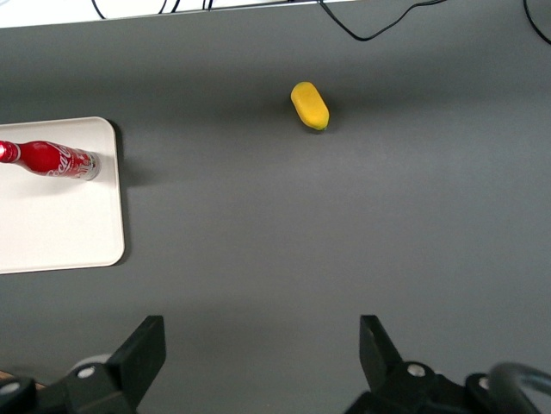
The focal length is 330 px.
- How far into the scene is point column 294, row 274, counting from the camera?
- 0.59 m.
- From this vantage point, how far off is point column 311, row 258?
- 0.59 m.
- What's the camera depth reading for point column 405, row 134?
- 0.59 m.
- Distance, point column 405, row 134 to point column 311, row 258?
- 0.28 m.
- Tell me how far into the scene point column 486, row 81 sits, measured from the camera.
- 0.59 m.
- Estimate the real-world distance between point column 349, row 379 and point column 294, row 274.
- 0.21 m.
